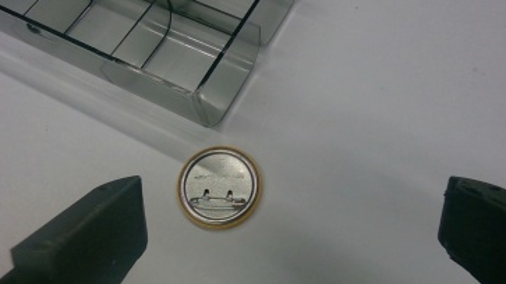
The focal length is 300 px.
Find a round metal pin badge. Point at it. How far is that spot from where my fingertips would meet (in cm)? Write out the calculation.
Where the fingertips would meet: pixel (286, 184), depth: about 11.2 cm
Round metal pin badge: pixel (219, 185), depth: about 16.0 cm
Forward = object depth - fingertip depth = 16.0 - 11.2 = 4.8 cm
Right of the fingertips: about -3.2 cm
Down from the fingertips: about 0.4 cm
Distance = sqrt(forward^2 + right^2 + down^2) = sqrt(4.8^2 + (-3.2)^2 + 0.4^2) = 5.8 cm
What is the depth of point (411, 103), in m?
0.176
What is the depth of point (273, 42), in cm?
19.0
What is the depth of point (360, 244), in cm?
15.2
